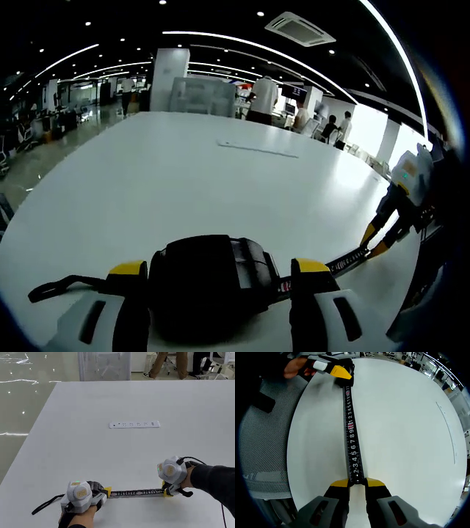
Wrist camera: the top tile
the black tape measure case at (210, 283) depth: 6.3 cm.
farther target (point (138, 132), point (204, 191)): Point (138, 132).
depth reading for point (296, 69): 384.1 cm.
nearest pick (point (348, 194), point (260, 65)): Point (348, 194).
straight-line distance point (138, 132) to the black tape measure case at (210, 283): 50.8 cm.
